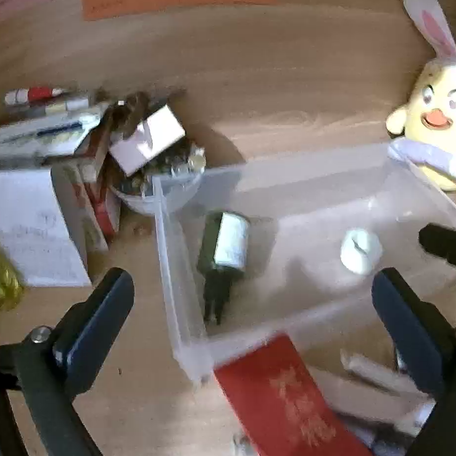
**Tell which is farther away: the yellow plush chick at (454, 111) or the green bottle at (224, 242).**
the yellow plush chick

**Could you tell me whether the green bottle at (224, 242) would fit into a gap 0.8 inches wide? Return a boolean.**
false

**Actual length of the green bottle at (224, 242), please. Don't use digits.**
four inches

